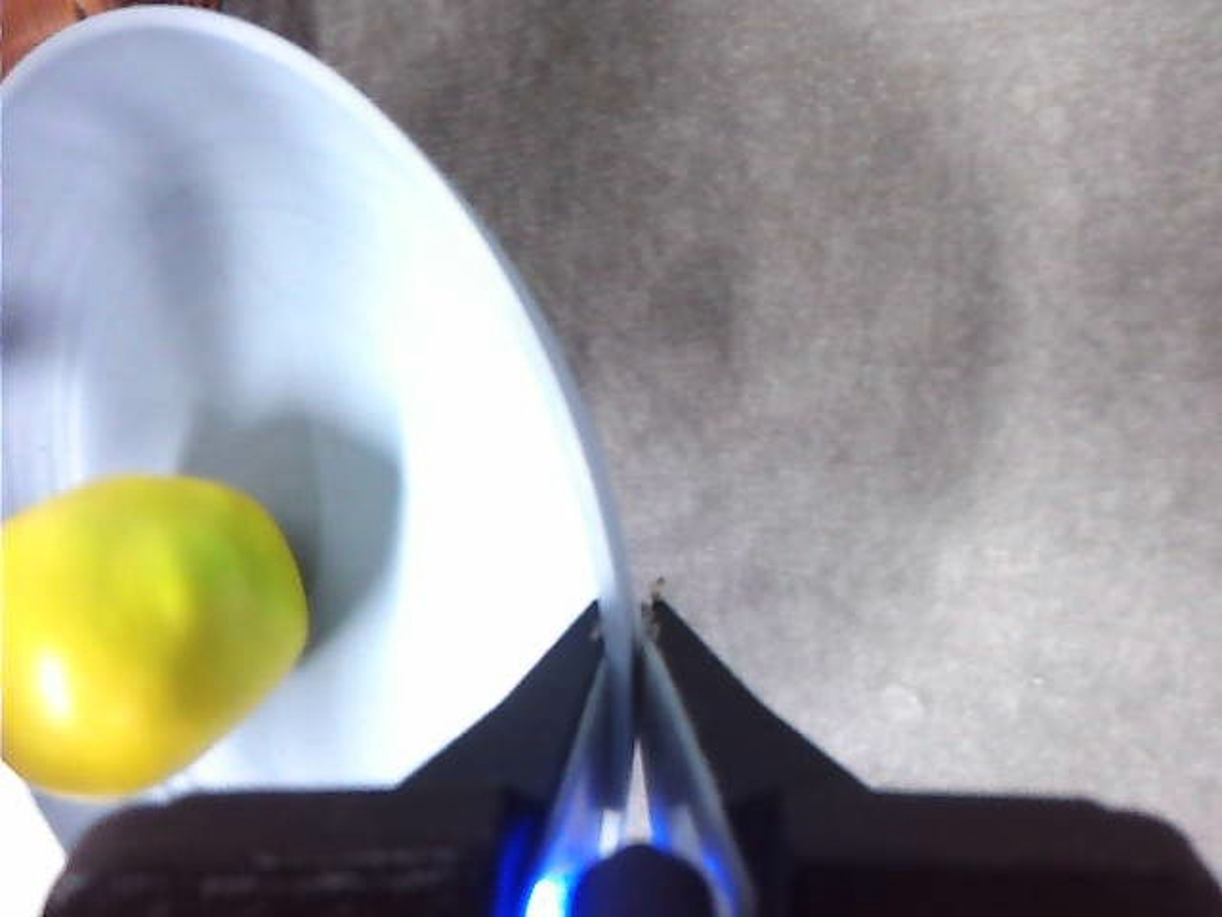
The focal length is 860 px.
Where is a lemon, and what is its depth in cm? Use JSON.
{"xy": [140, 633], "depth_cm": 15.4}
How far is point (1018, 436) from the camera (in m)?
0.181
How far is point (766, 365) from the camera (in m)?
0.207
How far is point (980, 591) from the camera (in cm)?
18.7
